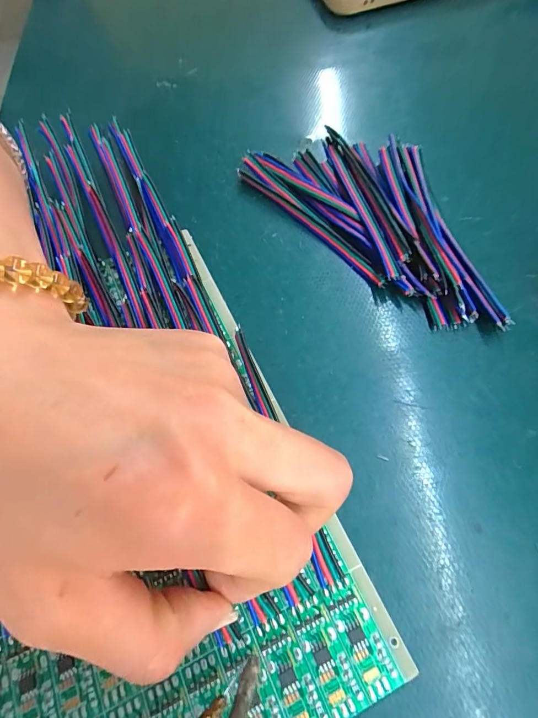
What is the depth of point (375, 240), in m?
0.18
